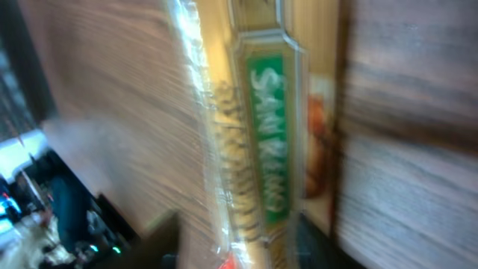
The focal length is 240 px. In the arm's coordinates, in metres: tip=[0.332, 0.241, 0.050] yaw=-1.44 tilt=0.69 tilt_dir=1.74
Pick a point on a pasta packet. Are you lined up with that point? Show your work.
Pasta packet: pixel (258, 149)
Going straight down, the gripper lands at: (243, 215)
Error right in the picture ≈ -0.001 m
Error up in the picture ≈ 0.025 m
Picture right, in the arm's axes = (cos(yaw), sin(yaw)) = (cos(-1.44), sin(-1.44)) = (0.130, -0.991)
Picture up, in the arm's axes = (-sin(yaw), cos(yaw)) = (0.991, 0.130)
Move = error right × picture right + error up × picture up = -0.001 × (0.130, -0.991) + 0.025 × (0.991, 0.130) = (0.025, 0.004) m
New position = tip + move = (0.332, 0.241) + (0.025, 0.004) = (0.357, 0.245) m
Length of the move = √(0.025² + 0.004²) = 0.025 m
Lined up (within 0.02 m)? 0.025 ≥ 0.02, so no
